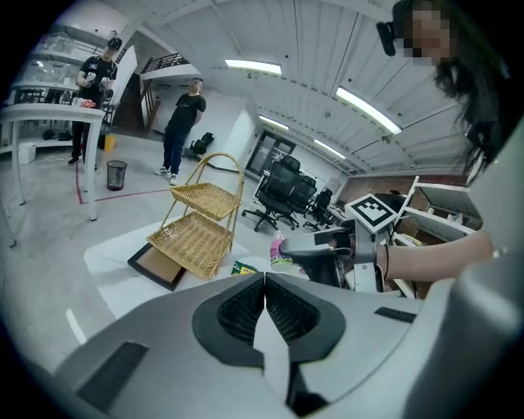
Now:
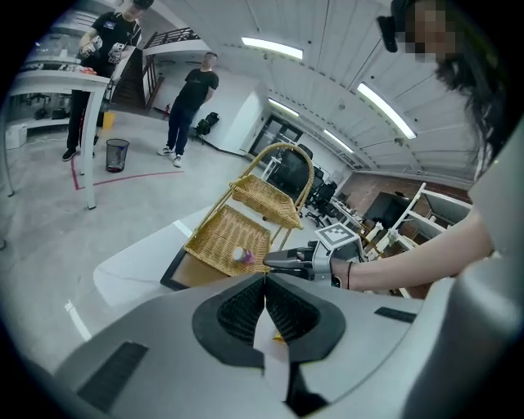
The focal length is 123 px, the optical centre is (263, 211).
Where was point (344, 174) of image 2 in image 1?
[340, 181]
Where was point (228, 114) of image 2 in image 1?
[221, 133]
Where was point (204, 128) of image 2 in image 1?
[200, 147]
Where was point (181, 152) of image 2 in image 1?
[176, 171]
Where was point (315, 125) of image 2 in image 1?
[306, 136]
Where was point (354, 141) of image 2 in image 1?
[346, 147]
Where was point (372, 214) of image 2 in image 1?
hidden
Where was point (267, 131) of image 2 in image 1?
[261, 146]
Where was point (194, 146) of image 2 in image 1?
[191, 165]
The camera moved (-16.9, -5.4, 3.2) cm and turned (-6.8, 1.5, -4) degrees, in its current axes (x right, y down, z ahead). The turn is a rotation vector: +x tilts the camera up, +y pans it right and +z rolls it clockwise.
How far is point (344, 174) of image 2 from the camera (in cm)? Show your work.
Same point in image 1: (340, 181)
Lens distortion: too large to triangulate
Depth ≈ 444.5 cm
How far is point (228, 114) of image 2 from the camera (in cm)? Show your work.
Same point in image 1: (221, 133)
Lens distortion: too large to triangulate
Depth ≈ 326.9 cm
